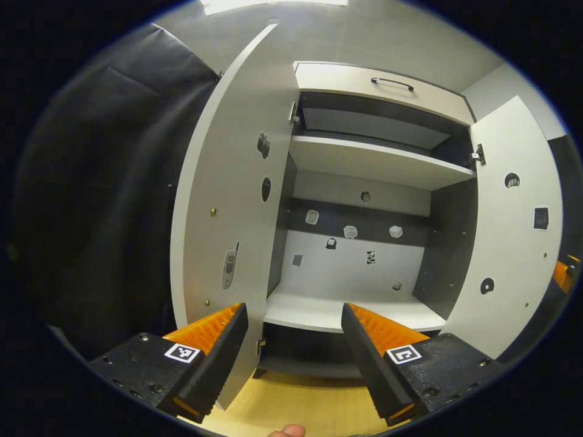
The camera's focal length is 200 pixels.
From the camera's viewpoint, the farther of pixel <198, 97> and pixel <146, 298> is pixel <198, 97>.
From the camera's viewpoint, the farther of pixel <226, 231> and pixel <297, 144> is pixel <297, 144>.
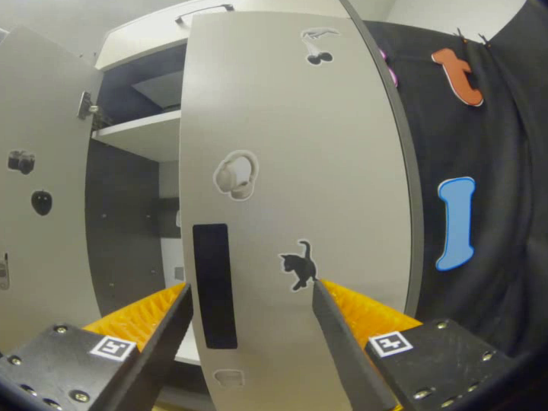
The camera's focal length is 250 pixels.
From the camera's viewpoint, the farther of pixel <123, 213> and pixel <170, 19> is pixel <123, 213>.
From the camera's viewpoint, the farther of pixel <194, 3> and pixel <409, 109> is pixel <409, 109>.
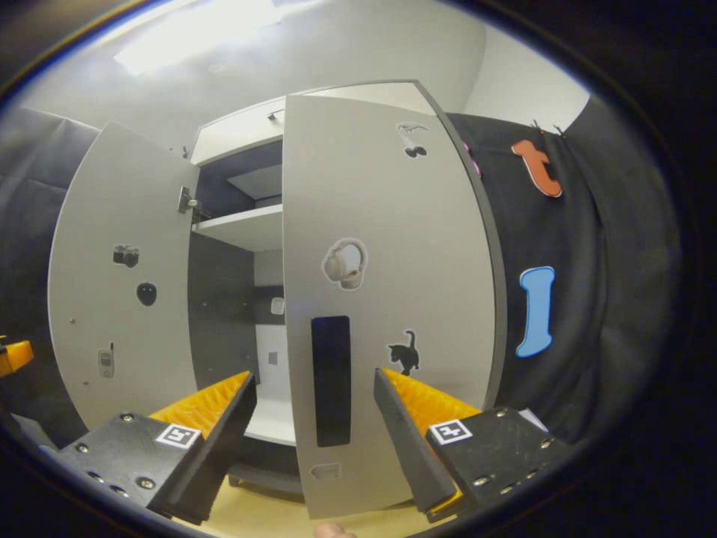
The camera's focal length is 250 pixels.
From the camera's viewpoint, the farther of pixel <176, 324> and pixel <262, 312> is pixel <262, 312>.
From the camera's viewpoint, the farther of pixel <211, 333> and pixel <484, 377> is pixel <211, 333>.
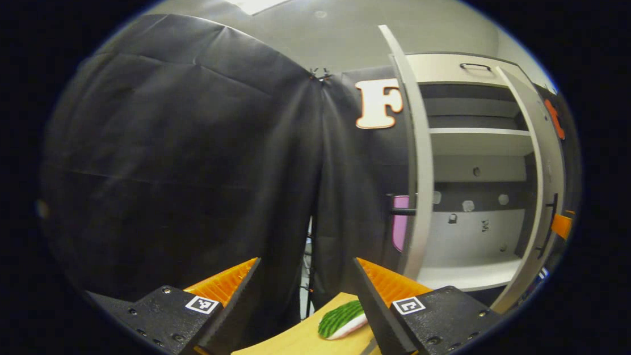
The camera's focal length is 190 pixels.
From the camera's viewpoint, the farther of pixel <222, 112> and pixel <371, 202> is pixel <371, 202>.
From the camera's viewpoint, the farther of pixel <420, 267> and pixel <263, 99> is pixel <263, 99>.
